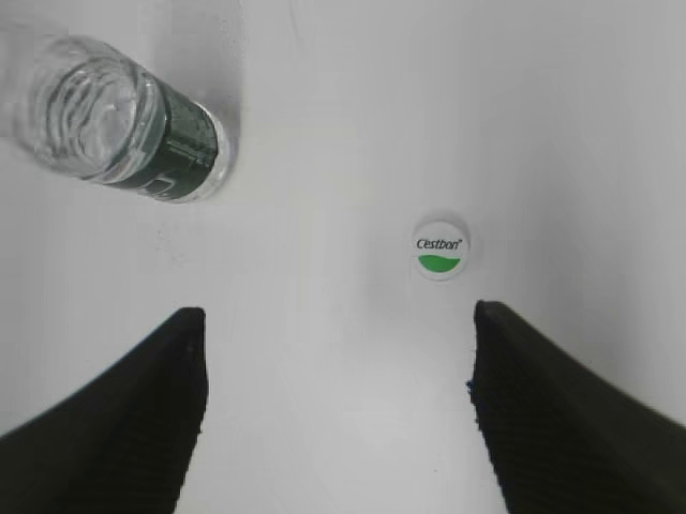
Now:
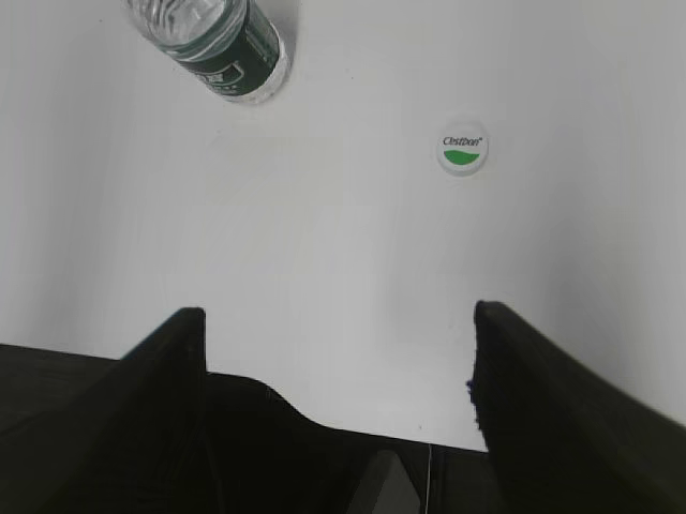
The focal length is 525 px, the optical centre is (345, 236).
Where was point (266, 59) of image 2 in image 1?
[201, 161]
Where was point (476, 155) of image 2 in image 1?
[457, 260]
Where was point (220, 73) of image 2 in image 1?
[144, 187]
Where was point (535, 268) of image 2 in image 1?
hidden
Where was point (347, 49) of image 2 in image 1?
[300, 132]
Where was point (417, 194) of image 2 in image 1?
[391, 302]
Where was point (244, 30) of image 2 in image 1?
[166, 141]
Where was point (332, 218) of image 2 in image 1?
[295, 333]
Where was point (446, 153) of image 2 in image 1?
[422, 259]
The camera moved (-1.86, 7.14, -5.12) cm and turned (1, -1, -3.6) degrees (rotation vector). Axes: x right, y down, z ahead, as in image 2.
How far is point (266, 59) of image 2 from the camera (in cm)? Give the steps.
Match in image 1: (201, 161)
Lens distortion: small
Corrected for the turn = (201, 161) rotated by (-1, 1, 3.6) degrees = (216, 162)
Parallax in y = 162 - 59 = 103 px
Pixels from centre = 162 - 236 = -74 px
Depth = (focal length × move down - pixels from centre × move ahead) / parallax = (525 × 7.14 - (-74) × (-5.12)) / 103 = (3748.5 - 378.88) / 103 = 3369.62 / 103 = 32.7 cm
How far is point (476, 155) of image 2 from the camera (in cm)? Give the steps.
Match in image 1: (457, 260)
Lens distortion: small
Corrected for the turn = (457, 260) rotated by (-1, 1, 3.6) degrees = (465, 277)
Parallax in y = 277 - 155 = 122 px
Pixels from centre = 277 - 236 = 41 px
Depth = (focal length × move down - pixels from centre × move ahead) / parallax = (525 × 7.14 - 41 × (-5.12)) / 122 = (3748.5 - (-209.92)) / 122 = 3958.42 / 122 = 32.4 cm
